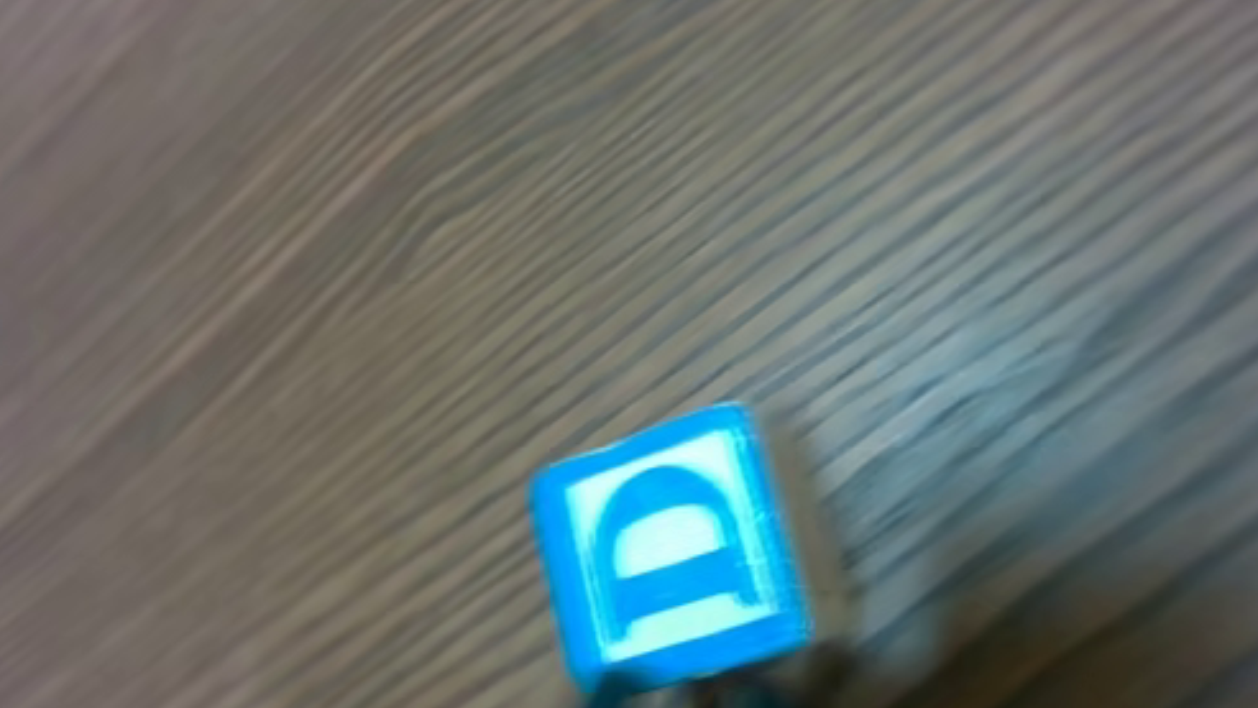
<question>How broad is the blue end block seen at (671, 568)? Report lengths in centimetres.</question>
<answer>Approx. 3.1 cm</answer>
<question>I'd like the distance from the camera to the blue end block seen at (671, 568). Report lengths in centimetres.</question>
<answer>Approx. 10.0 cm</answer>
